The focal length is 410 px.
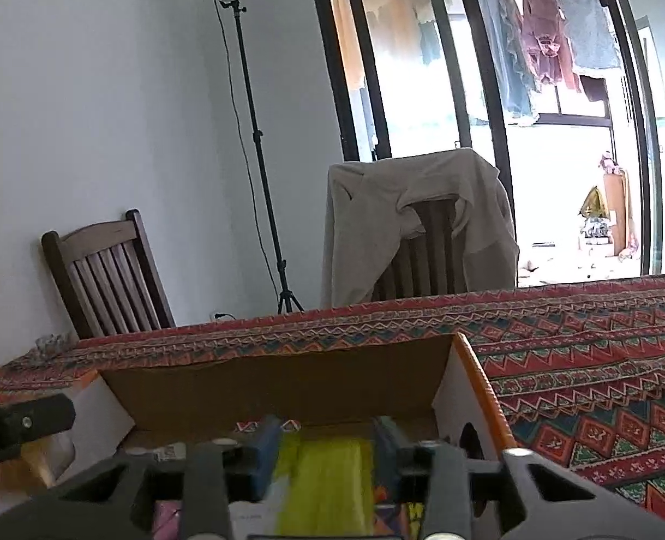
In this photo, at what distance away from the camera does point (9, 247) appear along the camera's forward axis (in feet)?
2.18

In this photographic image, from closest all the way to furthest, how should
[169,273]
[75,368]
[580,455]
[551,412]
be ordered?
[580,455] → [551,412] → [75,368] → [169,273]

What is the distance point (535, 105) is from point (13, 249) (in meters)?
2.64

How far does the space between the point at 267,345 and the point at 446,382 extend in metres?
0.29

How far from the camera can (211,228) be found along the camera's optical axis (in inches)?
68.20

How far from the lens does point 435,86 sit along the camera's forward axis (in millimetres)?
1865

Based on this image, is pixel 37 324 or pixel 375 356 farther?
pixel 37 324

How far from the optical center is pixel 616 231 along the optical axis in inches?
123.81

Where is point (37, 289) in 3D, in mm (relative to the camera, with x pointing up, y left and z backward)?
(-19, 659, -735)

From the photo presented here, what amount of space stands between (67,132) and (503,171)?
1.83 metres

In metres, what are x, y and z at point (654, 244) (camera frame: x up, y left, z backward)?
(0.232, -1.878, -1.828)

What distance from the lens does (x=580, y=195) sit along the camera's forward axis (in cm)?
322.1

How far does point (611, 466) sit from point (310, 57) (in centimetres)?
197.2

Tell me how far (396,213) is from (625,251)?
128.61 inches

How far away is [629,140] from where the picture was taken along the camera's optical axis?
285.4 cm

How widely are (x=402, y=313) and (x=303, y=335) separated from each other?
5.41 inches

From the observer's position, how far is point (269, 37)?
1.72 meters

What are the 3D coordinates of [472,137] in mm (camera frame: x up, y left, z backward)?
(678, -691, -1874)

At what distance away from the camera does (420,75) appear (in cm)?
186.2

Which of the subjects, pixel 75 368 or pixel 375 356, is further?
pixel 75 368

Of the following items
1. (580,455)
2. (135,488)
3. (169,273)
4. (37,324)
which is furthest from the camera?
(169,273)

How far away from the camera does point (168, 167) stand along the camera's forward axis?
1.41 m

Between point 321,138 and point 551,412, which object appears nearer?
point 551,412
